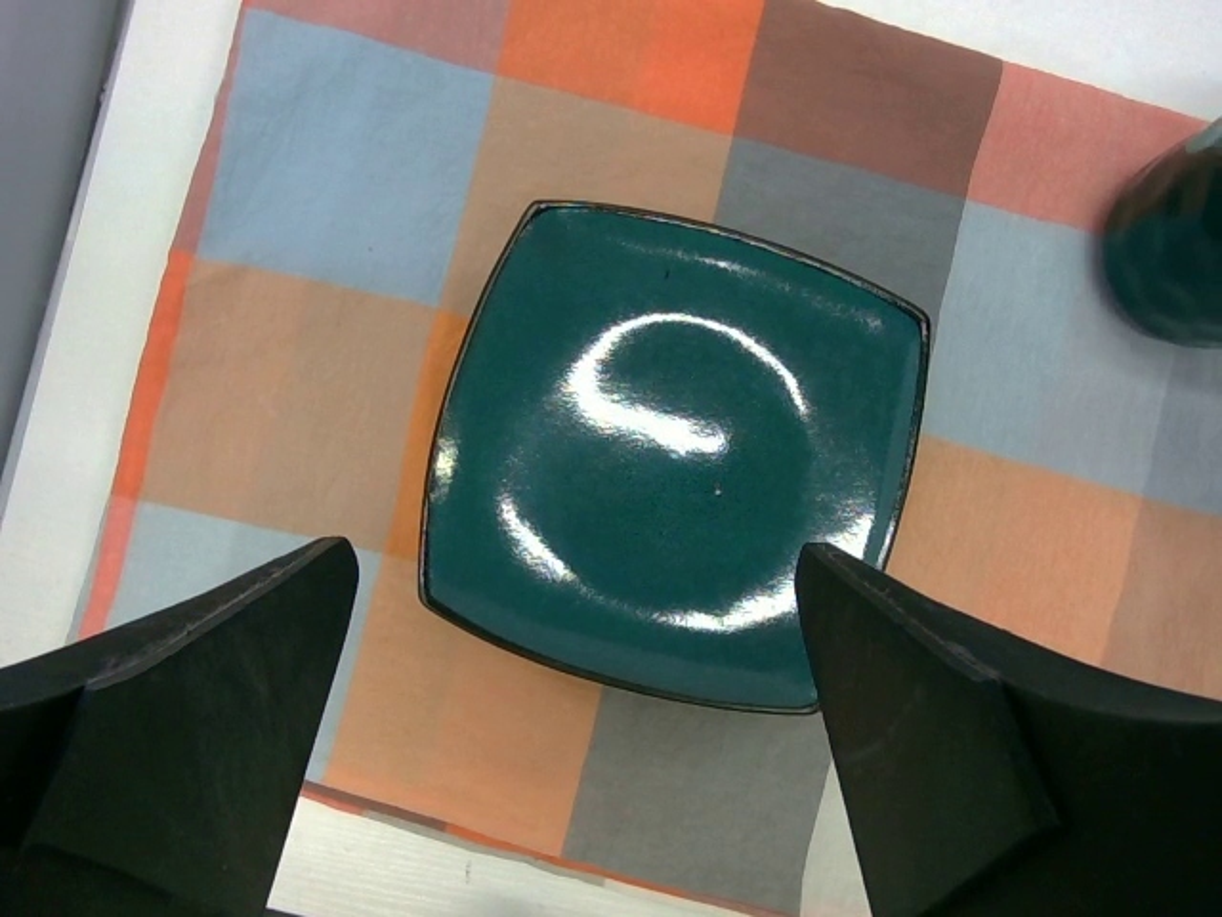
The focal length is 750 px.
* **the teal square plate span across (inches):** 7
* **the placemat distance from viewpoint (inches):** 12
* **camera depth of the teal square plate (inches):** 12
